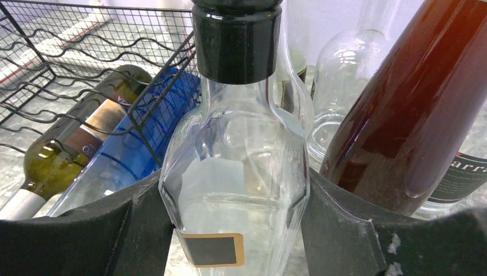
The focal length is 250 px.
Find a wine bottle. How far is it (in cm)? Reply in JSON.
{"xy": [398, 139], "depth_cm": 13.3}
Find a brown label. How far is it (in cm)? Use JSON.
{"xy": [213, 250], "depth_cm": 10.9}
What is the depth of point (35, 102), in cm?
45.8
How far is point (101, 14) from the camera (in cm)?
63.9
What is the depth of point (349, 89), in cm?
26.6
